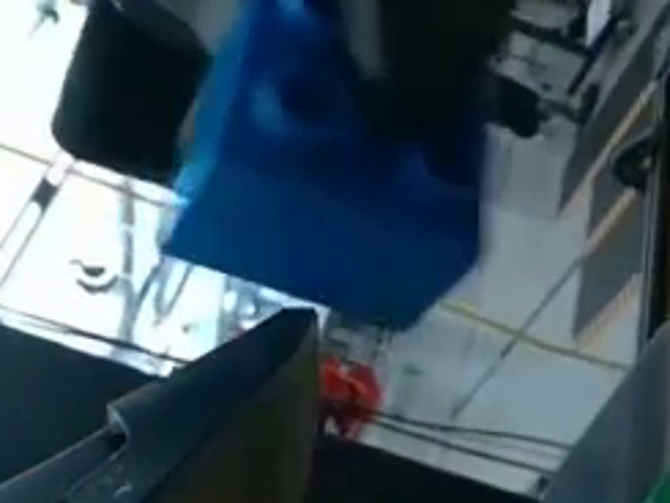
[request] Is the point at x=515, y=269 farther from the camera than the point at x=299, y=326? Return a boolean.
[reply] True
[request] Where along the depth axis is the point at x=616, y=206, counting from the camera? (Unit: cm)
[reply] 368.9cm.
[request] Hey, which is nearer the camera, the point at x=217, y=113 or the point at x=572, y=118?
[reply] The point at x=217, y=113.
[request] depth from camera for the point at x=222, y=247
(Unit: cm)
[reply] 10.5cm.
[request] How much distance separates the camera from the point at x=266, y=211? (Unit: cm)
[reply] 10.0cm.
